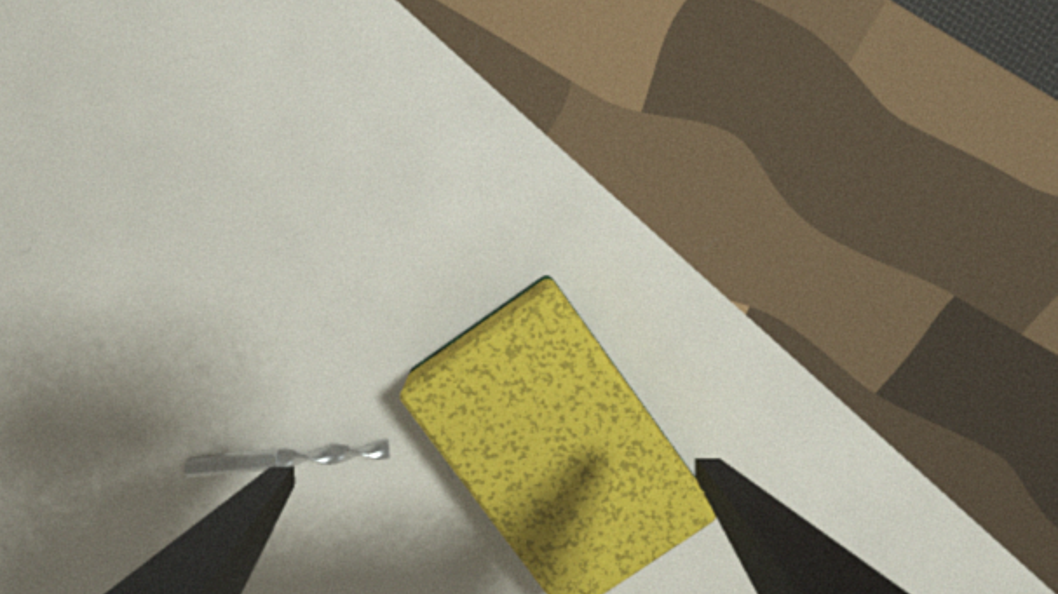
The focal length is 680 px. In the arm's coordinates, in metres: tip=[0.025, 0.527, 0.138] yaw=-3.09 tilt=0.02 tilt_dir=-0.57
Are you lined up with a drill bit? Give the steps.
Drill bit: at (281, 457)
Spot straight below the gripper: (497, 397)
Gap right in the image ≈ -0.077 m
Gap up in the image ≈ -0.028 m
Image right, in the arm's axes = (cos(yaw), sin(yaw)) = (cos(-3.09), sin(-3.09)) = (-0.999, -0.052)
Image up, in the arm's axes = (-sin(yaw), cos(yaw)) = (0.052, -0.999)
Move = gap right · image right + gap up · image up = -0.077 · (-0.999, -0.052) + (-0.028) · (0.052, -0.999) = (0.075, 0.032) m
New position = tip + move = (0.025, 0.527) + (0.075, 0.032) = (0.100, 0.559) m
Length of the move = √(0.075² + 0.032²) = 0.082 m
Lined up (within 0.02 m)? 0.082 ≥ 0.02, so no
